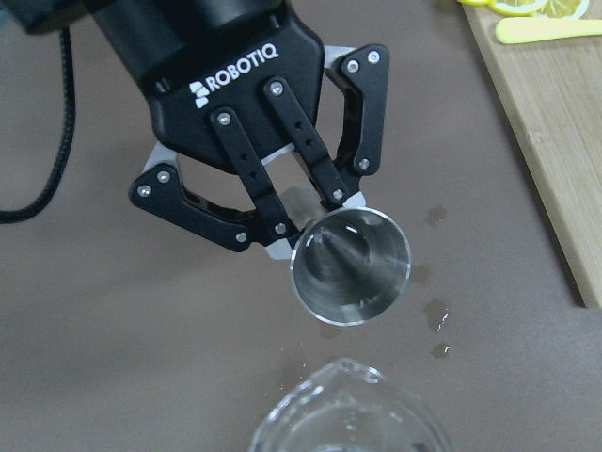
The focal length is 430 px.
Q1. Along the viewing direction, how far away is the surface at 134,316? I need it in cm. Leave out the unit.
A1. 35.8

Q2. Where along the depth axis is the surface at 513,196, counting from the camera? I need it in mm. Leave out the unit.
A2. 366

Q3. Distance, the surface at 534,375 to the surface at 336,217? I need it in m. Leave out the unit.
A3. 0.268

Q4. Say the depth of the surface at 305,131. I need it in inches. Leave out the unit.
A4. 7.5

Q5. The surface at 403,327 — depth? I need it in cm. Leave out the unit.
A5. 35.0

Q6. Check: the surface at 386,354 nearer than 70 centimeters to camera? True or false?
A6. true

